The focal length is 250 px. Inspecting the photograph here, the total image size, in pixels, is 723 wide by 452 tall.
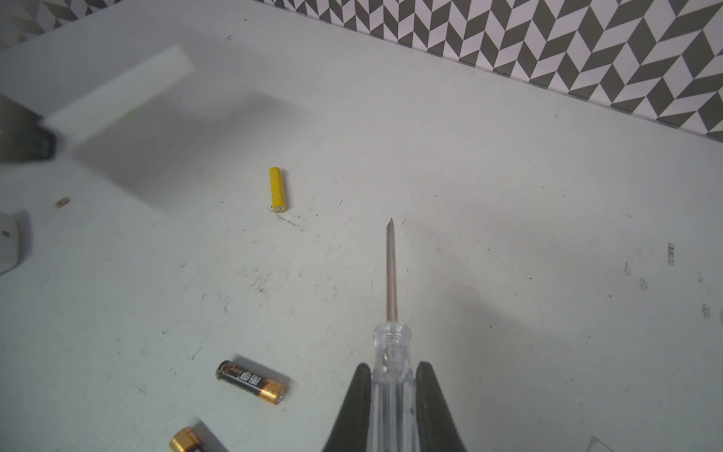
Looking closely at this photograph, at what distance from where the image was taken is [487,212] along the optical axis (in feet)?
0.71

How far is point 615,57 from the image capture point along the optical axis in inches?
10.90

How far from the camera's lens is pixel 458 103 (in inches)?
11.66

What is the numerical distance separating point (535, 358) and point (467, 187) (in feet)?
0.45

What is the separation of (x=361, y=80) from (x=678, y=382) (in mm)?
386

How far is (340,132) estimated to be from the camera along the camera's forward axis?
0.28 m

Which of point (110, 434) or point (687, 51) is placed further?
point (687, 51)

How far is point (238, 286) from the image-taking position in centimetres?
18.9

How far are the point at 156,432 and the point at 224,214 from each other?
14.7 cm

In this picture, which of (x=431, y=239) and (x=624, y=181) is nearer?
(x=431, y=239)

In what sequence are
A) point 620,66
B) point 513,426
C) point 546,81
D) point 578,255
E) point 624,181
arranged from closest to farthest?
1. point 513,426
2. point 578,255
3. point 624,181
4. point 620,66
5. point 546,81

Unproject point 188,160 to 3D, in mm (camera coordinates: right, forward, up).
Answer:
(-202, 257, 75)

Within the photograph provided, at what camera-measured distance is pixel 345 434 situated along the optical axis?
0.06 m

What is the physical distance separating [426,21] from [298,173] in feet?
0.91

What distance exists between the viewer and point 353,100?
30.4 cm

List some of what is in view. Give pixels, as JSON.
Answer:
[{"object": "screwdriver", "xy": [391, 270]}]

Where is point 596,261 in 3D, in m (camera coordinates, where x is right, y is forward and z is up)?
(0.161, 0.193, -0.016)

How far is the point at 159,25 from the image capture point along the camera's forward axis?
0.42 m
